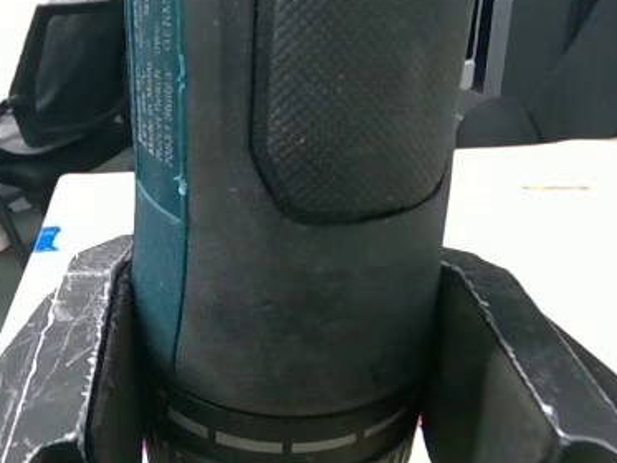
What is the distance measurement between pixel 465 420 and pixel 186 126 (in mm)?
44

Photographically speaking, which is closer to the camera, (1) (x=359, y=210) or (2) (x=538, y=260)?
(1) (x=359, y=210)

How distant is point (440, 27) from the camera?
6.1cm

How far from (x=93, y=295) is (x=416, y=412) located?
43 millimetres

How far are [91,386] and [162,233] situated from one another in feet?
0.055

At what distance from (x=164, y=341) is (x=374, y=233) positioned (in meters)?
0.026

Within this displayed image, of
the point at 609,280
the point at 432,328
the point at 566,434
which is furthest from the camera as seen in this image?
the point at 609,280

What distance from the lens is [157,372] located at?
0.249 feet

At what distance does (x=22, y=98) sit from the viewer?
4.493ft

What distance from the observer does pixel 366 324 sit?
0.232ft

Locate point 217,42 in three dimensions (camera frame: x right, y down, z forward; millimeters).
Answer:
(-8, -17, 57)

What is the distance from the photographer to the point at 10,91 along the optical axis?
1.353 meters

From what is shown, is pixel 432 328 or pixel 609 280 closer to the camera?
pixel 432 328

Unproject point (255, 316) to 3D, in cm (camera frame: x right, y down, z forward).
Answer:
(-0.5, 0.9, 6.7)

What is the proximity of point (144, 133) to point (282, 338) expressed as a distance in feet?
0.083

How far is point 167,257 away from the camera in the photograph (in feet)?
0.222

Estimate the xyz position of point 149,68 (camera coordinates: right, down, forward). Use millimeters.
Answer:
(-16, -16, 62)

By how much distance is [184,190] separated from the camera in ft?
0.209

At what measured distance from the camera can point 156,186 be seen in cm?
6.6

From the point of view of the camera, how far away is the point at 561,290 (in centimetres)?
45.7

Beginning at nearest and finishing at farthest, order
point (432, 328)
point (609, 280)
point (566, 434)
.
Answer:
point (566, 434) → point (432, 328) → point (609, 280)

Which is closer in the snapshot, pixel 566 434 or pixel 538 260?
pixel 566 434
